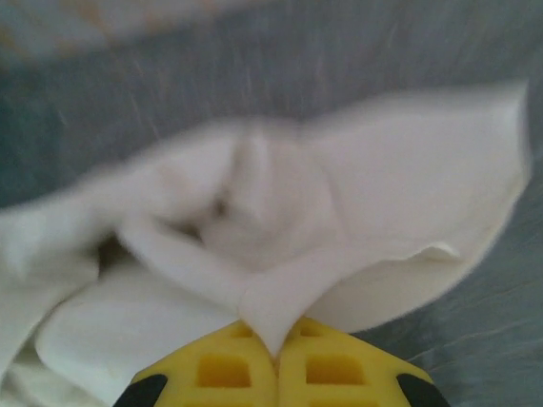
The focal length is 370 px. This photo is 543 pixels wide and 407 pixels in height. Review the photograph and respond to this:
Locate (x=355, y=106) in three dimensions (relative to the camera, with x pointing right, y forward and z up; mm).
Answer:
(69, 299, 79)

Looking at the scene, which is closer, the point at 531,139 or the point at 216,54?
the point at 531,139

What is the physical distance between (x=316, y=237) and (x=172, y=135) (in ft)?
0.62

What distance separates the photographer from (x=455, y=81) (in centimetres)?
27.6

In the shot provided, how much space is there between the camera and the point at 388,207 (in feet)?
0.83

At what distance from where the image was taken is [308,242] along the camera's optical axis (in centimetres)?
24.5

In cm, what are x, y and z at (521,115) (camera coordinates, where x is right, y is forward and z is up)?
(17.4, 25.2, 6.1)

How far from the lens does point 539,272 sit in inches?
8.71

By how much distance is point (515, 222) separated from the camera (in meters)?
0.23

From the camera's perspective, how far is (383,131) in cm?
27.5

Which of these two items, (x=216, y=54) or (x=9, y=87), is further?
(x=9, y=87)

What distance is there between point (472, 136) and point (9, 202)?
1.512ft

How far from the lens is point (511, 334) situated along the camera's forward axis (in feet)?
0.71

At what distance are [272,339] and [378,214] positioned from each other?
0.626 feet

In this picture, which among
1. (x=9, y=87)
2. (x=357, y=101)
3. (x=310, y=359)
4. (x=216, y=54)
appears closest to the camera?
(x=310, y=359)

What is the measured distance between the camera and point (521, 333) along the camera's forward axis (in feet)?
0.71

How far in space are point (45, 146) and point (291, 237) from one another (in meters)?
0.33

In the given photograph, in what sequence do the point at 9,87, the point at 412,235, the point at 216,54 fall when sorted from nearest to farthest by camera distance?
1. the point at 412,235
2. the point at 216,54
3. the point at 9,87

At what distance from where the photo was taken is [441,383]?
222 mm

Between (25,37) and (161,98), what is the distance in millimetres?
249

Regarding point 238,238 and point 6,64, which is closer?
point 238,238

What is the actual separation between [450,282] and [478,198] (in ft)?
0.19

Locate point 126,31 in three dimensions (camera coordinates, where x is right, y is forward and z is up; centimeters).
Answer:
(-17.3, 43.9, 20.5)
